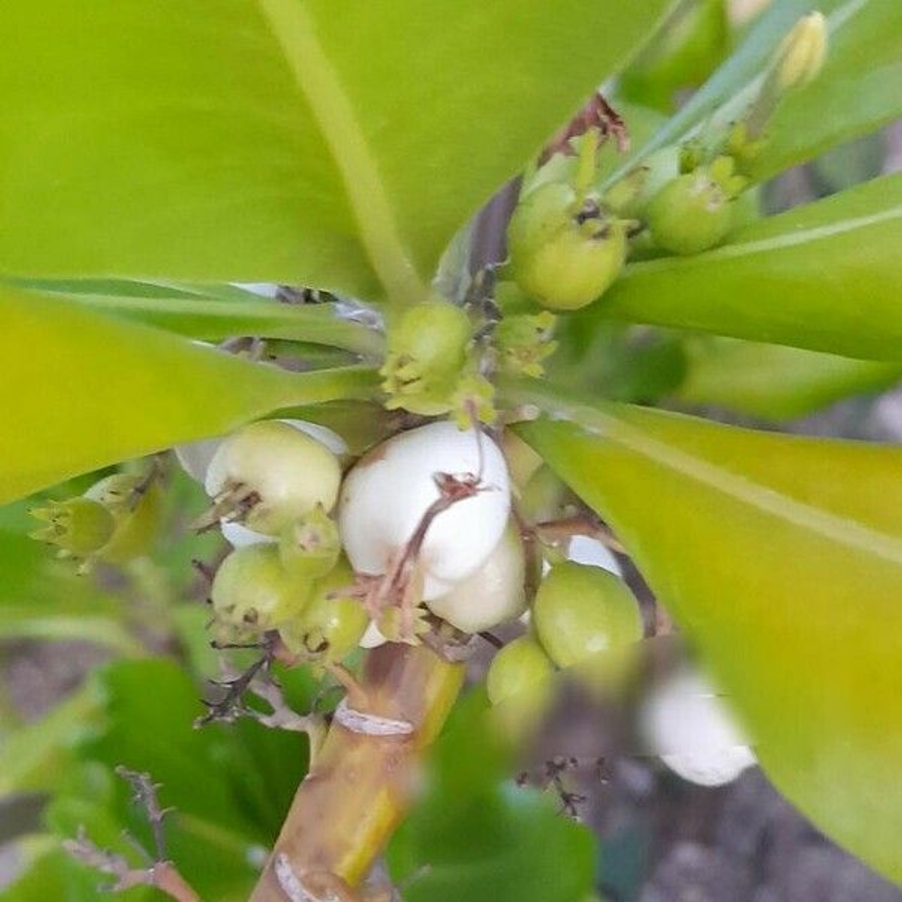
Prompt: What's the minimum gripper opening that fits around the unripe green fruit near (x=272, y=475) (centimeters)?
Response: 1.2

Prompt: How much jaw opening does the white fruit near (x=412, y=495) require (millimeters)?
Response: 16

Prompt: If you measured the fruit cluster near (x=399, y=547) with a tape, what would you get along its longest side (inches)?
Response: 1.7

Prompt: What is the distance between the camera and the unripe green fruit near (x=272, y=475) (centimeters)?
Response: 15.2

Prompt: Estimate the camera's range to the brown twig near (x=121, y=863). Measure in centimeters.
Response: 17.3

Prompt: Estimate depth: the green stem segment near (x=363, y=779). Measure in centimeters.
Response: 16.9

